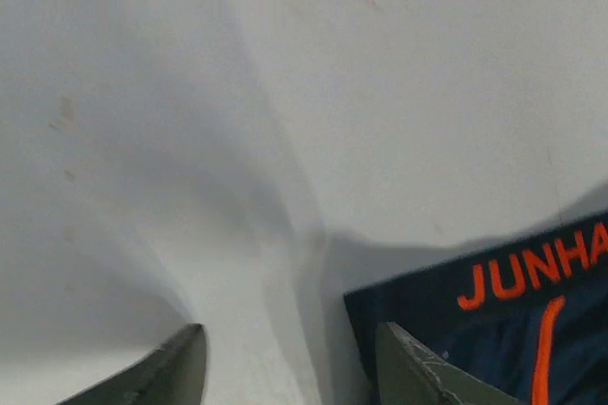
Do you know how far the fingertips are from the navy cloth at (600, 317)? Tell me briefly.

178 mm away.

